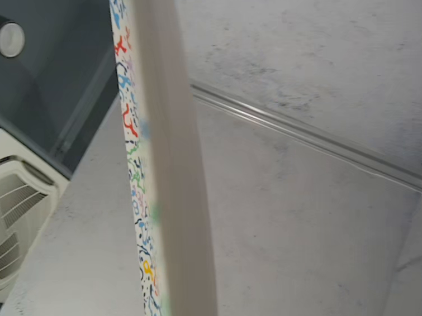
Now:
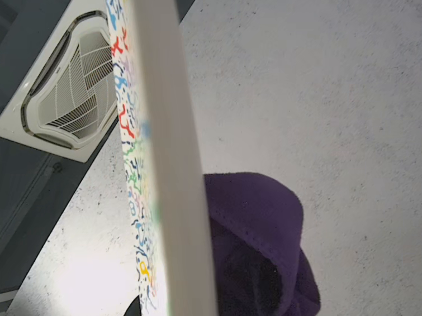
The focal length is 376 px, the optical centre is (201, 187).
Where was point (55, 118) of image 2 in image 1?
out of view
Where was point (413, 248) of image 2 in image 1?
out of view
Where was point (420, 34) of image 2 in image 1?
[270, 156]
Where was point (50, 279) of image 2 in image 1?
out of view
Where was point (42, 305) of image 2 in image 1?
out of view
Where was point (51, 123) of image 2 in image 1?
out of view
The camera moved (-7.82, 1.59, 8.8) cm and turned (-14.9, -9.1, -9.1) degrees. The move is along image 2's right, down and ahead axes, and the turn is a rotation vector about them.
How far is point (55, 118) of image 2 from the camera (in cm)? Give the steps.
Same point in image 1: out of view, so can't triangulate
Depth ≈ 180.1 cm
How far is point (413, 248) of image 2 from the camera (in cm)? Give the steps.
Same point in image 1: out of view, so can't triangulate
Depth ≈ 60.9 cm
